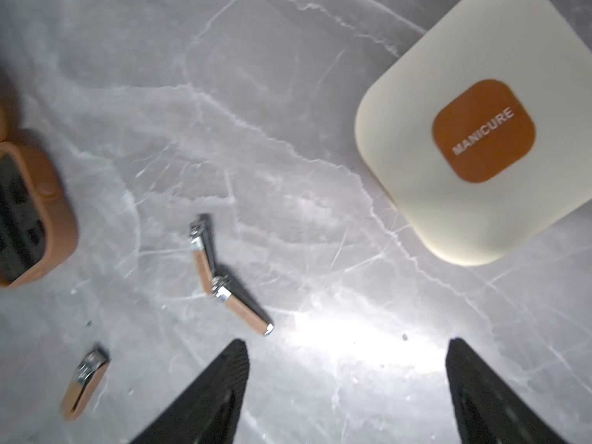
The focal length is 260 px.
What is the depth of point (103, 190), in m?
0.230
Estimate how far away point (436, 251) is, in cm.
13.9
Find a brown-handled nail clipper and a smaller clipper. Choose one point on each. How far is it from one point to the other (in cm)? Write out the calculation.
Brown-handled nail clipper: at (220, 286), depth ≈ 20.2 cm
Smaller clipper: at (91, 370), depth ≈ 24.4 cm
Gap across the image ≈ 16.4 cm
Depth gap = 24.4 − 20.2 = 4.2 cm
Distance = √(gap across the image² + depth gap²) = √(16.4² + 4.2²) = 16.9 cm
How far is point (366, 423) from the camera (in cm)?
18.7
